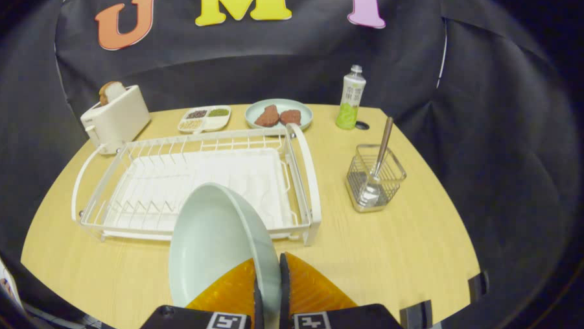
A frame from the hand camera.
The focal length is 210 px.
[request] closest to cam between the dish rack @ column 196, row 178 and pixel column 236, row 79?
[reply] dish rack @ column 196, row 178
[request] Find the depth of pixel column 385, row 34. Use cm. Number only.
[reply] 61.0
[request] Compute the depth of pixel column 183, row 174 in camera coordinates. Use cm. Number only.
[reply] 40.9
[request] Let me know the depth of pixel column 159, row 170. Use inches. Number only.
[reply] 16.2
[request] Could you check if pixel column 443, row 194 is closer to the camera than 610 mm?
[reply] Yes.
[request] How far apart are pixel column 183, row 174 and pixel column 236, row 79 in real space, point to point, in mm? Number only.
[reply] 507
